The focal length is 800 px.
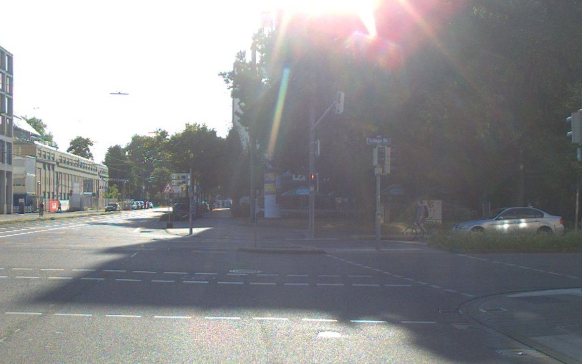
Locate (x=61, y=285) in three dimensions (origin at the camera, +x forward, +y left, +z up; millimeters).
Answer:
(14757, 4296, -1850)

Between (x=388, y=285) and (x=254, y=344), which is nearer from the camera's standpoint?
(x=254, y=344)

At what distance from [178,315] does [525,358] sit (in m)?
4.87

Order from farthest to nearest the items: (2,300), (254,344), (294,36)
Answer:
(294,36), (2,300), (254,344)

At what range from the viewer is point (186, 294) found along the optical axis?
45.6 ft

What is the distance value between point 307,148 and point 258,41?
966cm

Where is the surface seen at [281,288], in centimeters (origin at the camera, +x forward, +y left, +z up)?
(1529, 19, -195)

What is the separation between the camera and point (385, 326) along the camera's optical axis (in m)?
10.9

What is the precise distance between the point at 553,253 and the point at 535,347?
1555cm

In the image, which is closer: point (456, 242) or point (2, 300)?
point (2, 300)

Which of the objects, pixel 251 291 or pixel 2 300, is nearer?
pixel 2 300

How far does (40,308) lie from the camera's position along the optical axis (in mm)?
11706

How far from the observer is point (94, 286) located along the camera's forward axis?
14.7 m

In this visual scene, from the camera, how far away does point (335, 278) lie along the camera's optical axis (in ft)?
56.8

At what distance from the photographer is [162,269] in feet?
61.6

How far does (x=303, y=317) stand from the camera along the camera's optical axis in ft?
37.5

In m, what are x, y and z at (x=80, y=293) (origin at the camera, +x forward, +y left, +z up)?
(13.64, 3.64, -1.83)

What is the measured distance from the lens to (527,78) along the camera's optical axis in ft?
159

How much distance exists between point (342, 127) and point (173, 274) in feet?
93.6

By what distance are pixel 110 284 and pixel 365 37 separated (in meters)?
33.5

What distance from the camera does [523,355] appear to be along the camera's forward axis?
8.99 m

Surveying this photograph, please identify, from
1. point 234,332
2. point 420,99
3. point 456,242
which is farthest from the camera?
point 420,99

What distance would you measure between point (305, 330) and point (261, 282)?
243 inches
